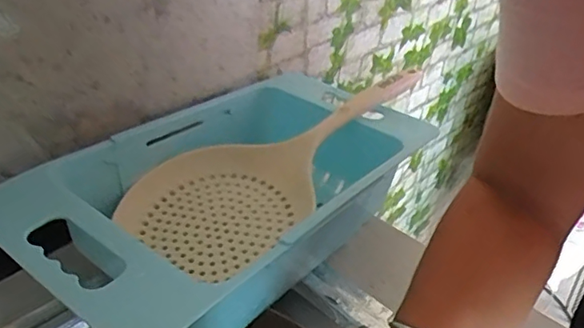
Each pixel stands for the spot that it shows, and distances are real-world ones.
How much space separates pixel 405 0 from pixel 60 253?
53.9 centimetres

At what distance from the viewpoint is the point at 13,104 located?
0.378m

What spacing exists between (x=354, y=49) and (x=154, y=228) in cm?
37.5

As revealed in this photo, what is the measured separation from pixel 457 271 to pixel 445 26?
1.987 ft

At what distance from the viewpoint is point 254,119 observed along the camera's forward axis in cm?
55.0

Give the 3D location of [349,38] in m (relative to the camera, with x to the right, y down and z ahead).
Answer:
(0.071, -0.157, 0.665)

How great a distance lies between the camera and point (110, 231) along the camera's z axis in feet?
1.100

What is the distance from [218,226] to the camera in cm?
43.5

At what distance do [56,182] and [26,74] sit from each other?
3.10 inches

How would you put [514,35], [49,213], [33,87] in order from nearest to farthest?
[514,35] → [49,213] → [33,87]

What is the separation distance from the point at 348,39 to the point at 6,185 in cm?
43.5

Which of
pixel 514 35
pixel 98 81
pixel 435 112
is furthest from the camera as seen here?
pixel 435 112

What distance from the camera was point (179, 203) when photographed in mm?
458

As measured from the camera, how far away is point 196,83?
50.1 centimetres

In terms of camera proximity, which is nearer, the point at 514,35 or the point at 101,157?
the point at 514,35

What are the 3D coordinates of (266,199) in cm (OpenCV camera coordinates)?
(-2.2, 3.0, 45.3)

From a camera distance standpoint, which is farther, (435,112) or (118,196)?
(435,112)

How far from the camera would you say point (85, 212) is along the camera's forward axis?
0.353 metres

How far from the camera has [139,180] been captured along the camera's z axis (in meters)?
0.449

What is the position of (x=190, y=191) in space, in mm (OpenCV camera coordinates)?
(-88, 24, 464)

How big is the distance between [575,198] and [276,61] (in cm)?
33.2

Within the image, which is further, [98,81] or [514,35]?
[98,81]

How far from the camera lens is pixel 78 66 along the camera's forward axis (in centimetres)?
41.0
